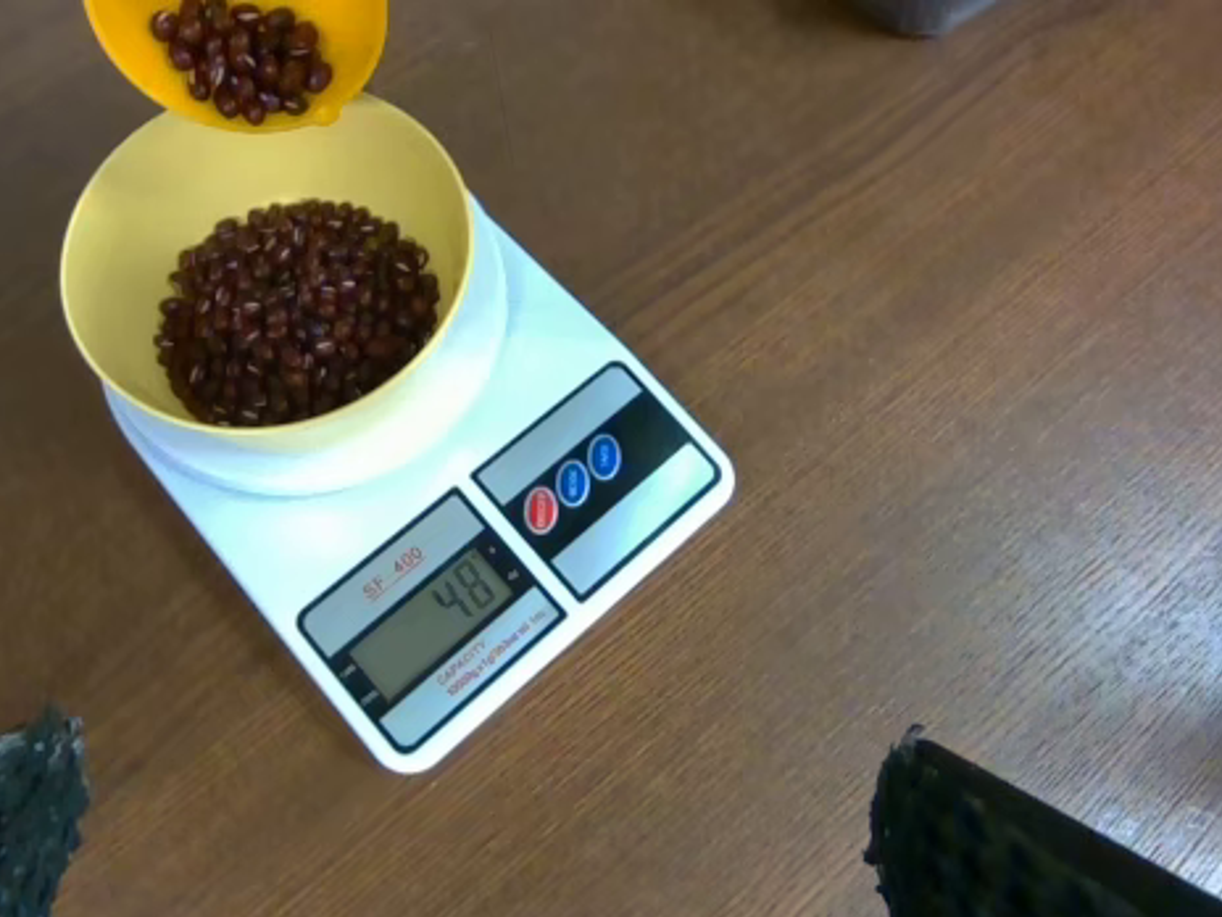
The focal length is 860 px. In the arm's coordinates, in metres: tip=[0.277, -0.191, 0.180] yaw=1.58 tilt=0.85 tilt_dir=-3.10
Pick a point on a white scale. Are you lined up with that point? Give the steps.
White scale: pixel (441, 544)
Spot straight below the gripper: (508, 811)
Offset right in the image ≈ -0.022 m
Offset up in the image ≈ 0.080 m
Image right, in the arm's axes = (cos(yaw), sin(yaw)) = (cos(1.58), sin(1.58)) = (-0.009, 1.000)
Image up, in the arm's axes = (-sin(yaw), cos(yaw)) = (-1.000, -0.009)
Move = offset right × image right + offset up × image up = -0.022 × (-0.009, 1.000) + 0.080 × (-1.000, -0.009) = (-0.080, -0.023) m
New position = tip + move = (0.277, -0.191) + (-0.080, -0.023) = (0.197, -0.214) m
Distance to move = √((-0.080)² + (-0.023)²) = 0.083 m
Lined up (within 0.02 m)? 0.083 ≥ 0.02, so no
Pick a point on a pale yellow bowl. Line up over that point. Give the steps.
Pale yellow bowl: pixel (188, 175)
Spot straight below the gripper: (508, 811)
Offset right in the image ≈ -0.104 m
Offset up in the image ≈ 0.190 m
Image right, in the arm's axes = (cos(yaw), sin(yaw)) = (cos(1.58), sin(1.58)) = (-0.009, 1.000)
Image up, in the arm's axes = (-sin(yaw), cos(yaw)) = (-1.000, -0.009)
Move = offset right × image right + offset up × image up = -0.104 × (-0.009, 1.000) + 0.190 × (-1.000, -0.009) = (-0.189, -0.106) m
New position = tip + move = (0.277, -0.191) + (-0.189, -0.106) = (0.088, -0.297) m
Distance to move = √((-0.189)² + (-0.106)²) = 0.217 m
Lined up before moving (within 0.02 m)? 0.217 ≥ 0.02, so no
